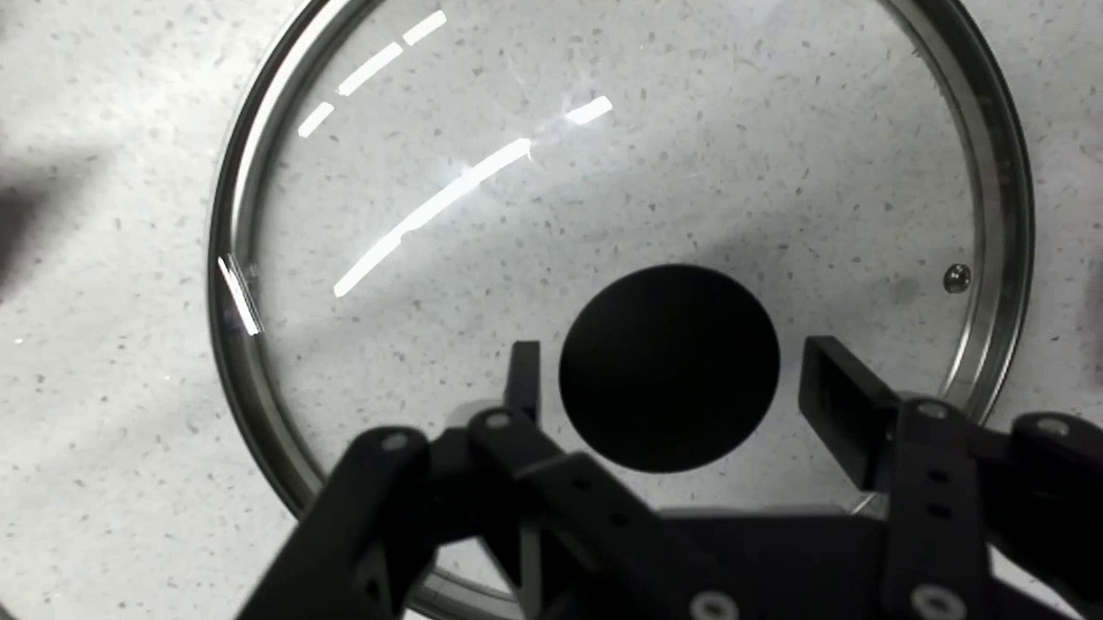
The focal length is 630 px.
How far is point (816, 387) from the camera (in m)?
0.157
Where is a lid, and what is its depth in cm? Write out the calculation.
Pixel: (495, 153)
Edge pixels: (210, 255), (1030, 255)
Size in pixels = 1030 - 210 = 820 px
Actual size ≈ 28.9 cm
Distance = focal length * actual size / size in pixels = 630 * 28.9 / 820 = 22.2 cm
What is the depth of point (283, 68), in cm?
19.8
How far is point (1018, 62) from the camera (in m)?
0.213
